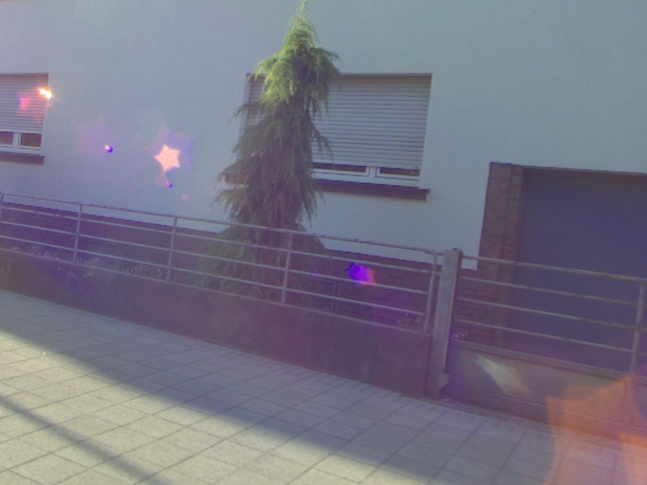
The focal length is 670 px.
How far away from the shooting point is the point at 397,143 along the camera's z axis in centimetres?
942

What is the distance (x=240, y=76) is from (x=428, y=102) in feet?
9.63

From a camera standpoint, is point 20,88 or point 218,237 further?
point 20,88

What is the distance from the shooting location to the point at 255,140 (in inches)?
312

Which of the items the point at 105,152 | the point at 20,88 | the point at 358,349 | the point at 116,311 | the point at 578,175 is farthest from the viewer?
the point at 20,88

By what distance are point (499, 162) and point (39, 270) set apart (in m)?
5.82

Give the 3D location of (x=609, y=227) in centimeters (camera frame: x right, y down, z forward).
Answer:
(333, -17, 850)

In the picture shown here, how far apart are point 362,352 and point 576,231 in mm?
3799

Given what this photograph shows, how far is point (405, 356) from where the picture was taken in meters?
5.99

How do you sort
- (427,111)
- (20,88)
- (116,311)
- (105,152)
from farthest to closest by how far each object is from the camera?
(20,88)
(105,152)
(427,111)
(116,311)

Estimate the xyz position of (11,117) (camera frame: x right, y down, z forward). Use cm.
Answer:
(-612, -237, 1255)

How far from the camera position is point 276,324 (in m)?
6.50

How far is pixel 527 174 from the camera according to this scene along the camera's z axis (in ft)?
29.0

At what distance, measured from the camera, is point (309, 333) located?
637cm

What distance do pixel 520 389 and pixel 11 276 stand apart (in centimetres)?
595

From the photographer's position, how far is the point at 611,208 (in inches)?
334

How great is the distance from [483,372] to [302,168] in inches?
129

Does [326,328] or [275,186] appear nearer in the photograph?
[326,328]

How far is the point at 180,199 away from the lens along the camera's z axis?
10.7 metres

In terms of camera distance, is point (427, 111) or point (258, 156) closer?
point (258, 156)

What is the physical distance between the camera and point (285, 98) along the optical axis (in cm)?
808

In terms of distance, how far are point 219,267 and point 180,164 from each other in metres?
3.00

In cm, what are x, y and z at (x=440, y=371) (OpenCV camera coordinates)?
(98, 107, 598)
